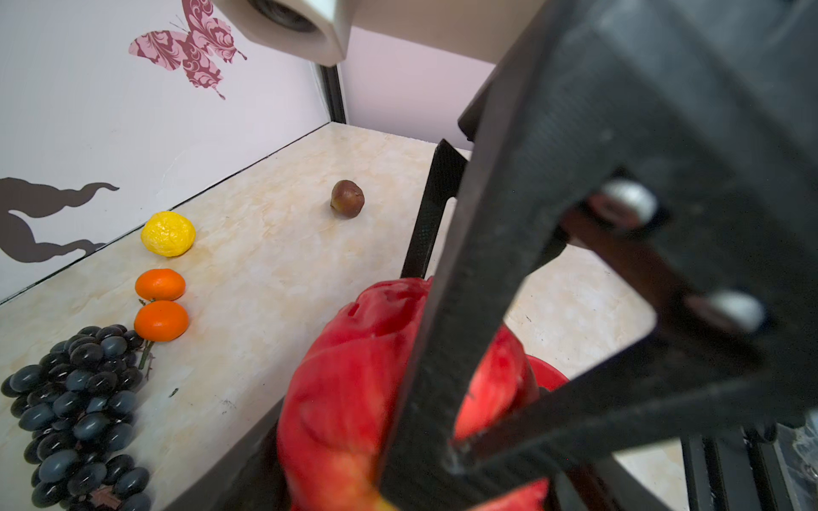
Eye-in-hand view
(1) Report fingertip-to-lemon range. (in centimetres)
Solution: The lemon is 42.8 centimeters away.
